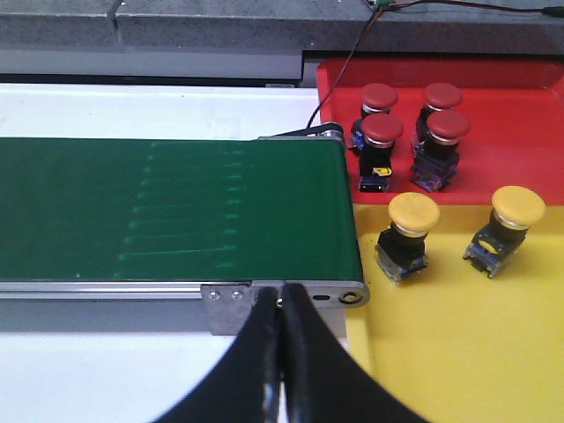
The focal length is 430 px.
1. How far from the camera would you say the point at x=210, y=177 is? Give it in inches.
14.1 in
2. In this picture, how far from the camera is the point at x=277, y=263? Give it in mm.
302 mm
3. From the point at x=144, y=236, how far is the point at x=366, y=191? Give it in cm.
22.2 cm
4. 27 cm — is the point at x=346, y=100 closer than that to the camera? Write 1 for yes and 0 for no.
0
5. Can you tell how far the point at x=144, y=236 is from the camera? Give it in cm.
31.7 cm
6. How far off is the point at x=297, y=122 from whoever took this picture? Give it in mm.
528 mm
